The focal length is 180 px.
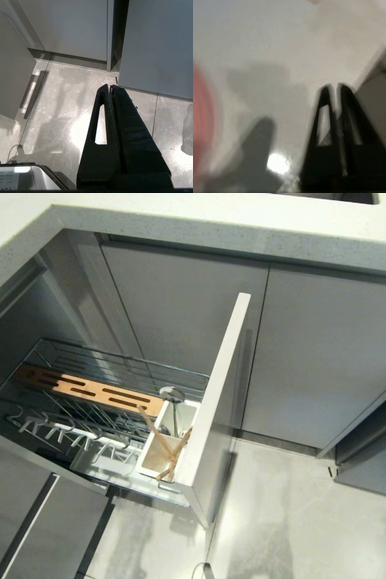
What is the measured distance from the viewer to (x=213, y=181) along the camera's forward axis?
20.3 cm

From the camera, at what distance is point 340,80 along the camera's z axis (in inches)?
10.72

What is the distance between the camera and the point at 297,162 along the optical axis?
0.215m

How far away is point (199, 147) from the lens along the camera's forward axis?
0.209m

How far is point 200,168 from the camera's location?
20.4 centimetres
